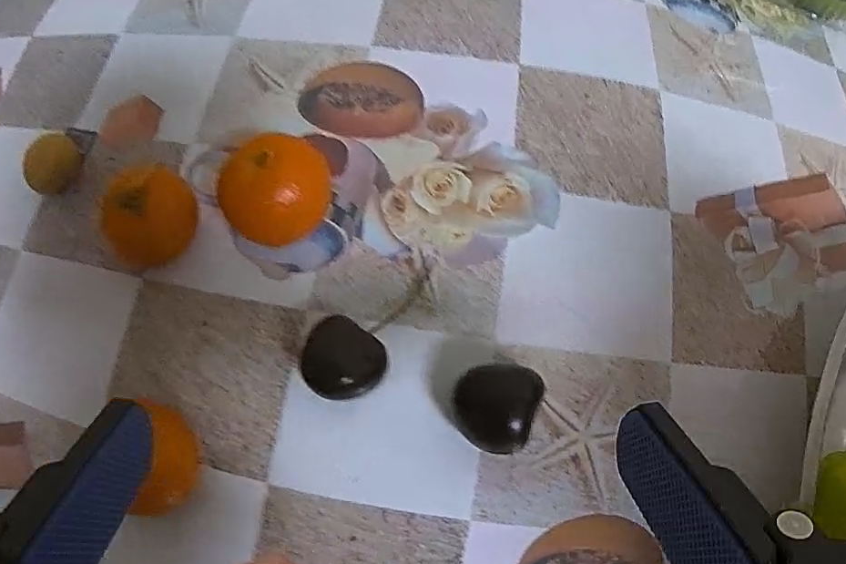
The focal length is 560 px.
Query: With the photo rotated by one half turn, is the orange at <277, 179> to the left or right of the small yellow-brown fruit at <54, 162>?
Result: Left.
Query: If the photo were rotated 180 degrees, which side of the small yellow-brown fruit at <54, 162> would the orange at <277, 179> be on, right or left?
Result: Left.
